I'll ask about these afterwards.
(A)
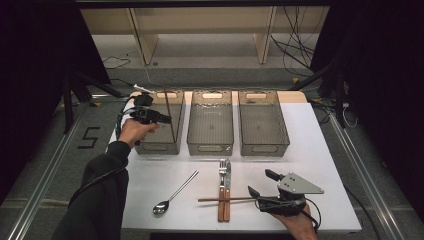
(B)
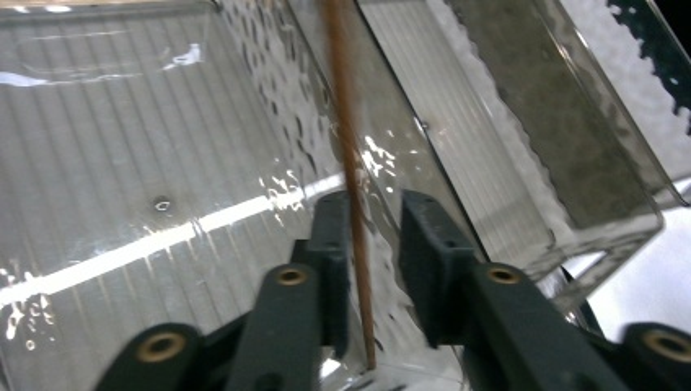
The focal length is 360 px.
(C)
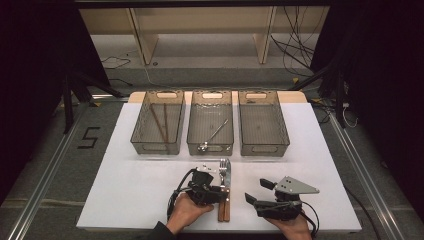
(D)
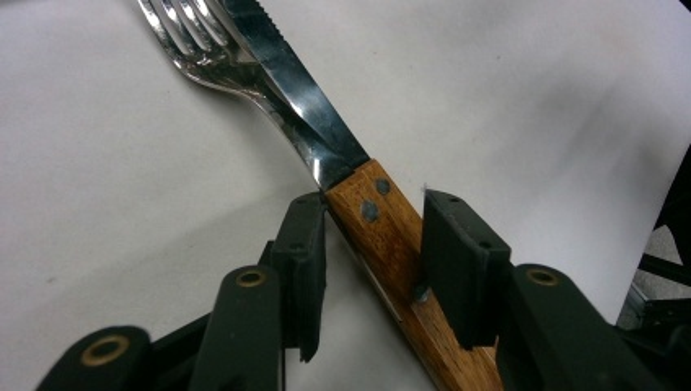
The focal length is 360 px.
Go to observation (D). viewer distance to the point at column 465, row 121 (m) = 0.157
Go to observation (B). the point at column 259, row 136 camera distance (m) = 0.217
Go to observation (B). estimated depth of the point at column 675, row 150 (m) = 0.348
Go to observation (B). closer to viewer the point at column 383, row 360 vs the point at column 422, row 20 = point at column 383, row 360
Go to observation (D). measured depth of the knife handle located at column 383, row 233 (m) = 0.108
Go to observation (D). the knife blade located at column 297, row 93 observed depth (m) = 0.120
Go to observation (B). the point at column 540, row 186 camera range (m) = 0.295
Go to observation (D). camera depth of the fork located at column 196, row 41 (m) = 0.118
